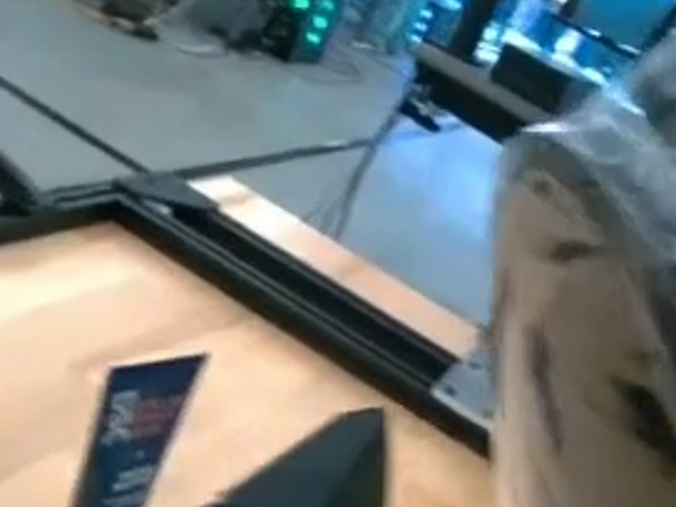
Let me know whether point (152, 436) is farther from the camera than 70 cm. no
Can you tell me which is farther away, point (306, 48) or point (36, 401)? Tell me briefly. Point (306, 48) sits farther back.
Taking depth into account, what's the distance between point (58, 103) and point (195, 95) in cm? Tell me briefly. 78.1 cm
Measure the straight-line distance from point (36, 401) to point (602, 244). (Unit: cm) Tell me briefly. Somewhere around 40.0 cm.
Seen from the camera, which is farther off, point (602, 244) or point (195, 95)? Tell me briefly. That's point (195, 95).
Verify: point (58, 103) has smaller depth from the camera than point (552, 195). no
Compute the norm of the vector from point (152, 436) to point (552, 195). (Unit: cm) Tell me briefly. The distance is about 27.6 cm.
